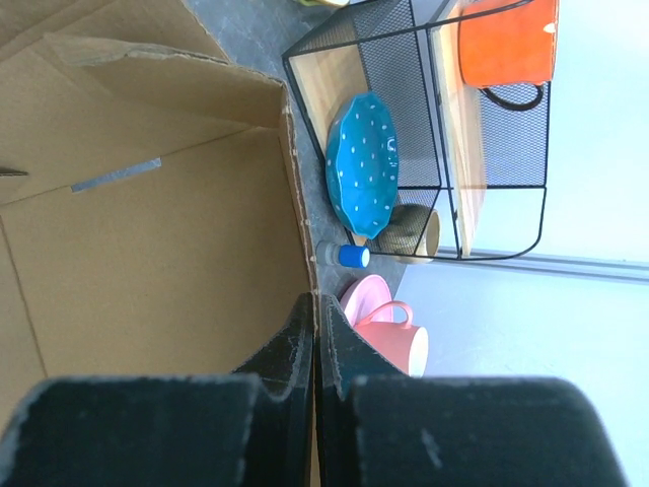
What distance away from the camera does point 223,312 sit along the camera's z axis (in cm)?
18.1

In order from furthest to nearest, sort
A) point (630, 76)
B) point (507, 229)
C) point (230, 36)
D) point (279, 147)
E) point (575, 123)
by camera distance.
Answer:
point (507, 229) → point (575, 123) → point (630, 76) → point (230, 36) → point (279, 147)

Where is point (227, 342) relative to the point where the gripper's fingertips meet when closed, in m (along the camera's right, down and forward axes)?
(-0.041, 0.024, 0.031)

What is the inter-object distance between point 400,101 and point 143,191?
499mm

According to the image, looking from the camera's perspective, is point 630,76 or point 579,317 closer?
point 630,76

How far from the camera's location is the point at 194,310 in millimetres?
185

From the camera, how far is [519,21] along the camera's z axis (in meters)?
0.361

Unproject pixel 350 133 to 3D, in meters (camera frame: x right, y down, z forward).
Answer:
(0.036, -0.144, 0.513)

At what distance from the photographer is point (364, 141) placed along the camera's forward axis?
0.550m

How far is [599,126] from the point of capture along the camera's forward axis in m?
0.552

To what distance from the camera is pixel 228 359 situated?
180 millimetres

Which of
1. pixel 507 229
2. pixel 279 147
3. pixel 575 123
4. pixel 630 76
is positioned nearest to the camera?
pixel 279 147

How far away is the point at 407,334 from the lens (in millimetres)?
551

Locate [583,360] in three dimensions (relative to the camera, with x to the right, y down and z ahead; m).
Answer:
(0.408, 0.181, 0.613)

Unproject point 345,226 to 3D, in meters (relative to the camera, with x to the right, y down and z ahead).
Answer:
(0.030, -0.023, 0.522)

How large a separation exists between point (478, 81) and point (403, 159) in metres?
0.279

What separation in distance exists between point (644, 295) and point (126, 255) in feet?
2.583

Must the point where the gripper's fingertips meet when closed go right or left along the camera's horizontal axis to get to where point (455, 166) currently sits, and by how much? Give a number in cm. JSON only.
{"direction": "right", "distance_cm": 14.8}

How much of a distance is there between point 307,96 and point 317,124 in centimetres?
3.5

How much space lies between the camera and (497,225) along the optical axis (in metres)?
0.750

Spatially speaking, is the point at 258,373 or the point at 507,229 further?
the point at 507,229

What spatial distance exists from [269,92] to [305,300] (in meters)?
0.075

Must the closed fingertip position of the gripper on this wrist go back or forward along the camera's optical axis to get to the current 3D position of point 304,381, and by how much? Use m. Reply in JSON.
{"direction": "back", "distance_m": 0.078}

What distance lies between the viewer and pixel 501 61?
1.273 ft

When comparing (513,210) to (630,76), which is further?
(513,210)

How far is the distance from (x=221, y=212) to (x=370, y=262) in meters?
0.501

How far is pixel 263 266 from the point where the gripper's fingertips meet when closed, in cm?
3.4
